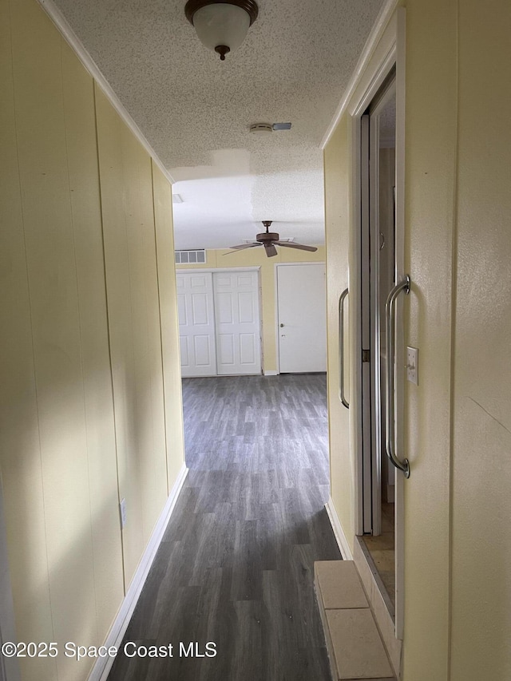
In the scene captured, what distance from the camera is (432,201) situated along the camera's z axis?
3.63ft

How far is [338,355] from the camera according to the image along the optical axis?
2555 mm

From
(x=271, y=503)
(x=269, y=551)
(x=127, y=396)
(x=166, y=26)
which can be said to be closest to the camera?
(x=166, y=26)

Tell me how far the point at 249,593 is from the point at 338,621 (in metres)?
0.52

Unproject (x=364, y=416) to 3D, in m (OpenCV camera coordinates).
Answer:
(0.52, 0.36, 2.09)

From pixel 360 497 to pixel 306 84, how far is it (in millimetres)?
1899

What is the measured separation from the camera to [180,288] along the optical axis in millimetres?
7656

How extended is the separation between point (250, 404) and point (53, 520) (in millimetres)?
4567

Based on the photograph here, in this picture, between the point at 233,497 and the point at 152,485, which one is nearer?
the point at 152,485

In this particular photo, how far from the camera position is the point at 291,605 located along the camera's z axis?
6.62 ft

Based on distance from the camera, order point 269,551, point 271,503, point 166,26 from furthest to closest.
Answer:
1. point 271,503
2. point 269,551
3. point 166,26

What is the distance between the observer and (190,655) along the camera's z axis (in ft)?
5.74

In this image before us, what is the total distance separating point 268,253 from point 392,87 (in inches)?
152

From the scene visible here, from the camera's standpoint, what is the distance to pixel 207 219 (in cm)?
483

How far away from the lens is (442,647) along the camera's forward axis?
107 centimetres

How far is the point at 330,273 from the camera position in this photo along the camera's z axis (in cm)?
262

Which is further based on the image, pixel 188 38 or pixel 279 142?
pixel 279 142

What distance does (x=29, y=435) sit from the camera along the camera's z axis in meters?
1.16

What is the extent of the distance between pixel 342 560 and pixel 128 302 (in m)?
1.71

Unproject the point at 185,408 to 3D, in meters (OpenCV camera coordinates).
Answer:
(-0.92, 0.89, 5.72)

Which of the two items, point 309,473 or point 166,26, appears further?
point 309,473

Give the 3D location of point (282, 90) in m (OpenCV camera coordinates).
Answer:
(0.12, -1.11, 1.94)

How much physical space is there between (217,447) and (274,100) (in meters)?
3.08
